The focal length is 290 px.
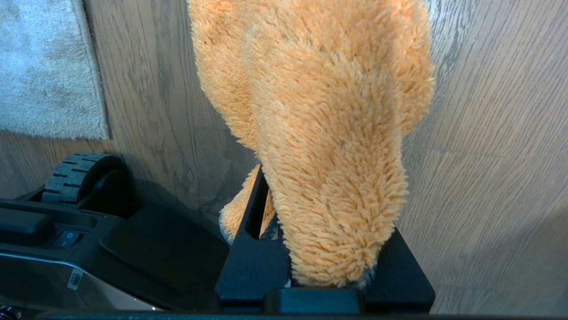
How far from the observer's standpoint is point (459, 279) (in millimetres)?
592

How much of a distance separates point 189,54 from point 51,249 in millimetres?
296

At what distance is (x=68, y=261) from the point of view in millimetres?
285

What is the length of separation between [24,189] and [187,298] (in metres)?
0.467

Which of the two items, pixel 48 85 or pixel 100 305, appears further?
pixel 48 85

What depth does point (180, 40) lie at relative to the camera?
1.338 feet

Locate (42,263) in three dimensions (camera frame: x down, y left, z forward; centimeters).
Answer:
(10.7, 24.3, 28.6)

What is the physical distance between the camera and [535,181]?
18.69 inches

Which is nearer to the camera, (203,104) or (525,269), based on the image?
(203,104)

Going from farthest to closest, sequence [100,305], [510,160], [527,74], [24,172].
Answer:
[24,172], [510,160], [527,74], [100,305]

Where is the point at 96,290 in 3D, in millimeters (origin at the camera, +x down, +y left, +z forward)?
(140, 197, 298)

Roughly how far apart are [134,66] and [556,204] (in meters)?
0.746

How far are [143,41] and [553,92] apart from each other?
23.63 inches

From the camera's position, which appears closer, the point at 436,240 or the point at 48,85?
the point at 48,85

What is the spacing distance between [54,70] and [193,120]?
21.2cm

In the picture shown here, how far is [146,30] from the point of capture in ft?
1.328

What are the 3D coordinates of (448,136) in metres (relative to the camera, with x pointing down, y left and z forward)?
(-0.034, -0.262, 0.445)

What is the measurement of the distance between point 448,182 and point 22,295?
61.3cm

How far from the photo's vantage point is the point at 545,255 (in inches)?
21.57

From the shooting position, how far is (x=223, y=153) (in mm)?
490

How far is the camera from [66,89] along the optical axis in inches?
17.20

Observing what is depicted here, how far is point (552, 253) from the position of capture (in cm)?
54.4

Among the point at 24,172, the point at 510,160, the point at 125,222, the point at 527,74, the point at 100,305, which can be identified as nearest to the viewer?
the point at 100,305
